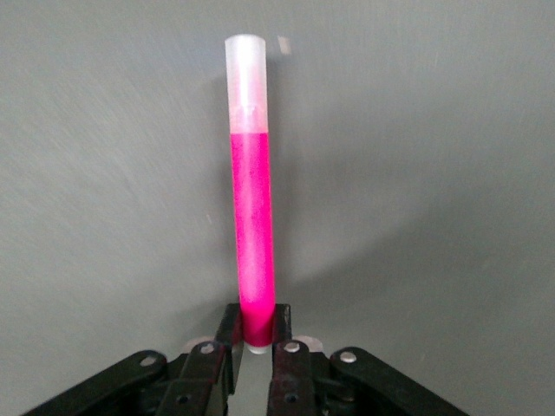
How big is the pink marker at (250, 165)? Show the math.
Physical span ~ 13.0 cm
Endpoints: (245, 34), (258, 351)
Apparent span = sqrt((258 - 245)**2 + (351 - 34)**2) = 317 px
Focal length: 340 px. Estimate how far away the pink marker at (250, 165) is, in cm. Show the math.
Depth = focal length * physical span / apparent span = 340 * 13.0 / 317 = 13.9 cm
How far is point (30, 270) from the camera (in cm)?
16.1
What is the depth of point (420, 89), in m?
0.160
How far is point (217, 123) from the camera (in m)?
0.156
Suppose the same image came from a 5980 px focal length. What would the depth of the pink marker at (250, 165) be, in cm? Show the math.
Depth = focal length * physical span / apparent span = 5980 * 13.0 / 317 = 245.2 cm
